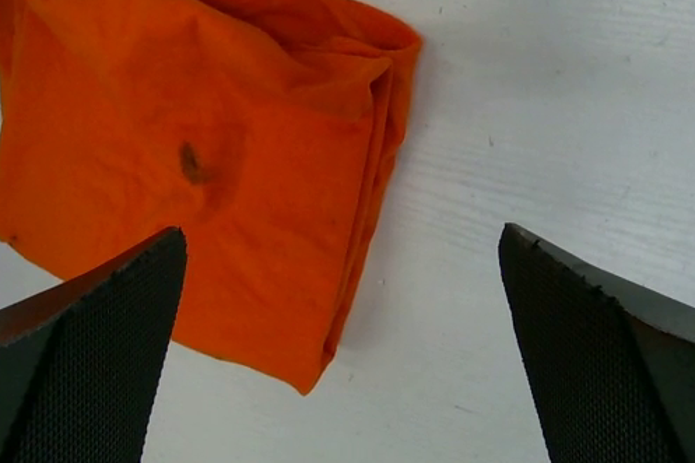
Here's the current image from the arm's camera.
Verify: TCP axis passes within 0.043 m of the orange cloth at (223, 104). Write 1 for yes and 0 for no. 0
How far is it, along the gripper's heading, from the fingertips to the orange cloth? Around 0.101 m
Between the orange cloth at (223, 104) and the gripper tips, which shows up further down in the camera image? The gripper tips
